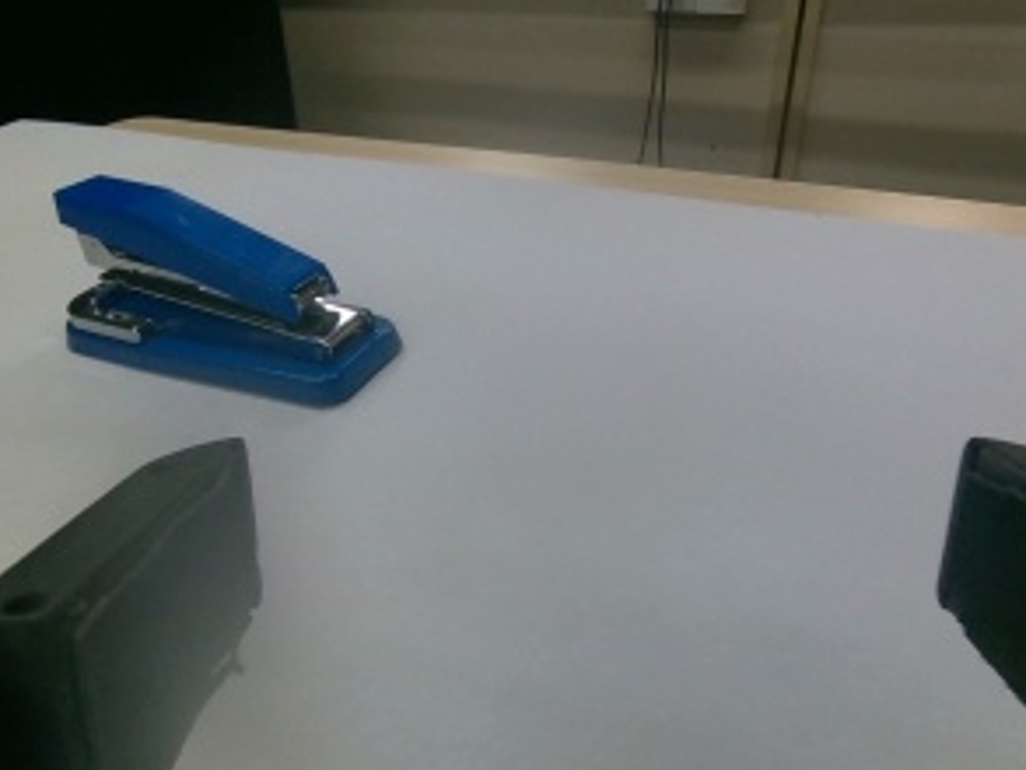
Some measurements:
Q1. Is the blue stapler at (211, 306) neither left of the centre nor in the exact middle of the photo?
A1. No

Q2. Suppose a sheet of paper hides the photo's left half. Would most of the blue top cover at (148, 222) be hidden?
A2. Yes

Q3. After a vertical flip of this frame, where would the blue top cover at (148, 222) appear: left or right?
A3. Left

